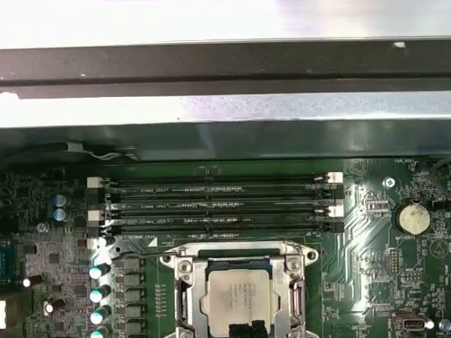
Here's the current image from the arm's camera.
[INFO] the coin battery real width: 2.3 centimetres
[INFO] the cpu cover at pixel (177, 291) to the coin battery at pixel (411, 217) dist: 15.6 centimetres
